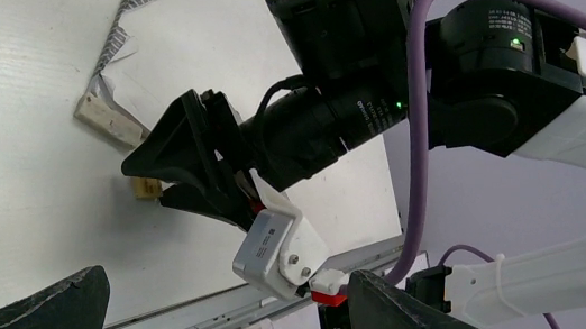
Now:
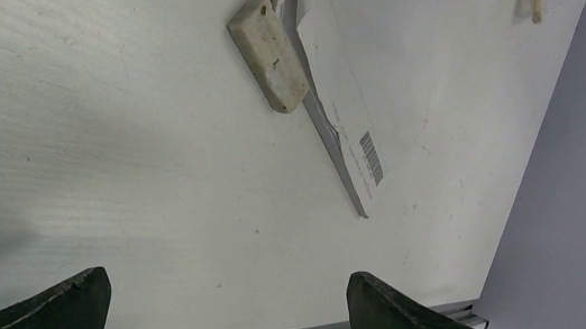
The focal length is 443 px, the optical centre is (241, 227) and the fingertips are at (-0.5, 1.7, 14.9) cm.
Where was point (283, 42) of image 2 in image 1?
[110, 110]
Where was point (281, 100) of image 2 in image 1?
[126, 142]
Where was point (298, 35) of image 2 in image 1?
[116, 103]
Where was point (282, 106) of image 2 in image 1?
[129, 145]
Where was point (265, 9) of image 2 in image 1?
[89, 98]
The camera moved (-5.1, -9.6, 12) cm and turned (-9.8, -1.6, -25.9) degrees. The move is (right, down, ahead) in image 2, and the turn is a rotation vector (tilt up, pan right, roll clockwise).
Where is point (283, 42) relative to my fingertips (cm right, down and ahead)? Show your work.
Same point in image 1: (110, 110)
Lens distortion: small
Corrected for the turn = (110, 110) rotated by (9.8, 1.6, 25.9) degrees = (200, -19)
Disparity in x = 200 - 283 = -83 px
Pixels from centre = 200 - 241 = -41 px
Depth = (focal length * move right - pixels from centre * move ahead) / disparity = (443 * (-5.1) - (-41) * 12) / (-83) = (-2259.3 - (-492)) / (-83) = -1767.3 / (-83) = 21.3 cm
Right of the camera = (x - centre x) * depth / focal length = (283 - 241) * 21.3 / 443 = 2.0 cm
Down from the camera = (y - centre y) * depth / focal length = (42 - 227) * 21.3 / 443 = -8.9 cm
Offset = (right, down, depth) - fingertips = (2.0, -8.9, 21.3) - (-0.5, 1.7, 14.9) = (2.5, -10.6, 6.4) cm
Is that point where the fingertips would close? no
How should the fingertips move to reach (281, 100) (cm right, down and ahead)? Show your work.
Same point in image 1: (126, 142)
Lens distortion: small
Corrected for the turn = (126, 142) rotated by (9.8, 1.6, 25.9) degrees = (201, 21)
Disparity in x = 201 - 281 = -80 px
Pixels from centre = 201 - 241 = -40 px
Depth = (focal length * move right - pixels from centre * move ahead) / disparity = (443 * (-5.1) - (-40) * 12) / (-80) = (-2259.3 - (-480)) / (-80) = -1779.3 / (-80) = 22.2 cm
Right of the camera = (x - centre x) * depth / focal length = (281 - 241) * 22.2 / 443 = 2.0 cm
Down from the camera = (y - centre y) * depth / focal length = (100 - 227) * 22.2 / 443 = -6.4 cm
Offset = (right, down, depth) - fingertips = (2.0, -6.4, 22.2) - (-0.5, 1.7, 14.9) = (2.5, -8.1, 7.3) cm
Is that point where the fingertips would close? no
